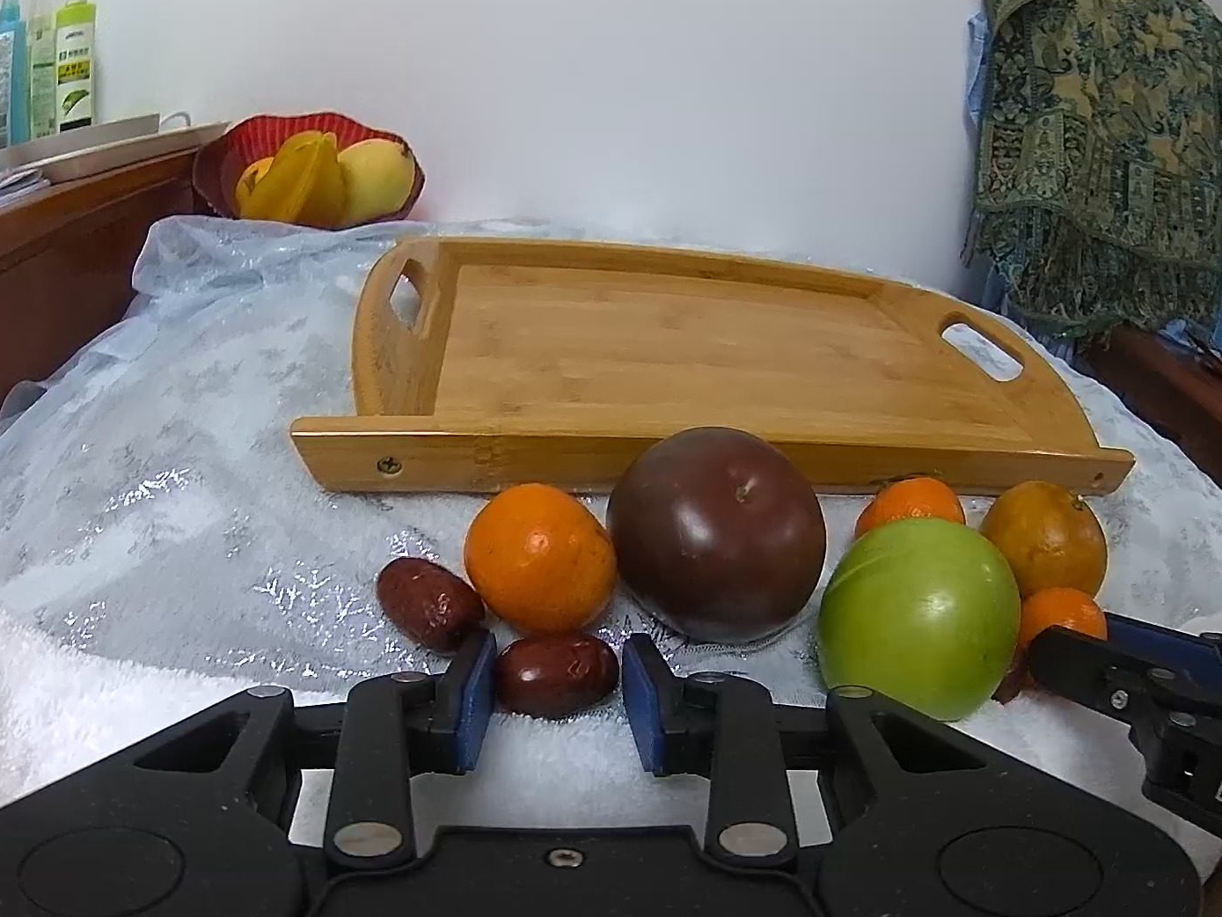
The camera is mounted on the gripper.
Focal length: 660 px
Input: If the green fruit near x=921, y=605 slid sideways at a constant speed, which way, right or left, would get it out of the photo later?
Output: Left
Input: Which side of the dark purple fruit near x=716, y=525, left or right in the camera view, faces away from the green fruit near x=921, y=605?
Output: Left
